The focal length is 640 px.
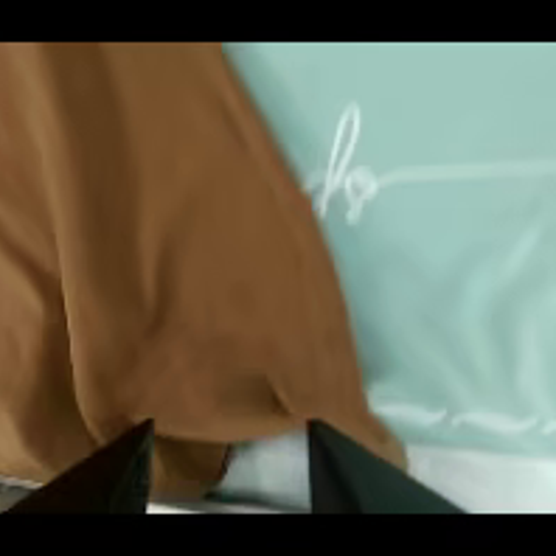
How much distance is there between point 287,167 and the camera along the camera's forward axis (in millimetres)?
268

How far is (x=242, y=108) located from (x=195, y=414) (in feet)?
0.51

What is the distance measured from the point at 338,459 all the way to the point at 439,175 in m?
0.13

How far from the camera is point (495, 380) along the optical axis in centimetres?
28.6

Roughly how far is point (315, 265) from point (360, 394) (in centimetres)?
6.4

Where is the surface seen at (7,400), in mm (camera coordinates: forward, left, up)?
(355, 155, -70)

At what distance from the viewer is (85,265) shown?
0.30 m

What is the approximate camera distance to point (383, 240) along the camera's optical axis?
0.27m

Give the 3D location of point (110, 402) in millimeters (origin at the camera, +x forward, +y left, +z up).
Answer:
(323, 86, -64)

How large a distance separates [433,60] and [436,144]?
1.16 inches

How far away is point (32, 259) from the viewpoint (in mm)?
328

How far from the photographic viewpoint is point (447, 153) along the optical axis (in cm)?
24.7

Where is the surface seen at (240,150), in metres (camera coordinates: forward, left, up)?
(0.267, 0.016, 0.052)

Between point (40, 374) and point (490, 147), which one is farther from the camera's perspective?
point (40, 374)

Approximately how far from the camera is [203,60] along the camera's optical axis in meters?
0.26

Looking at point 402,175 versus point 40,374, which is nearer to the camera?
point 402,175

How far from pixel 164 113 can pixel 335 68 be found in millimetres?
74

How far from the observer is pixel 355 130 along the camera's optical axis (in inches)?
9.97

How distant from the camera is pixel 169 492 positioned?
351 millimetres

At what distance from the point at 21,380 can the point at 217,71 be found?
207 mm
